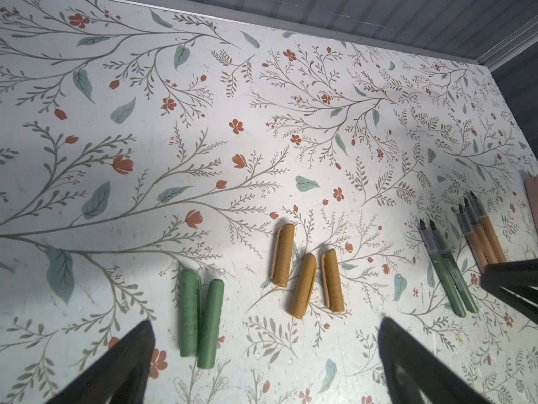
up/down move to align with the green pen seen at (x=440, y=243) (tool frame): 9.4 centimetres down
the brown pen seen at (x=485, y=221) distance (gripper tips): 43.6 centimetres
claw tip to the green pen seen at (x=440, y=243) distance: 31.3 centimetres
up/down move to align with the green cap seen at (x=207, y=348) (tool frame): 7.9 centimetres down
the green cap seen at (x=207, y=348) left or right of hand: left
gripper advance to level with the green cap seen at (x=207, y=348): 4.2 centimetres
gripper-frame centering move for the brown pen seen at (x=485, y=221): 34.9 centimetres right, then 9.7 centimetres down
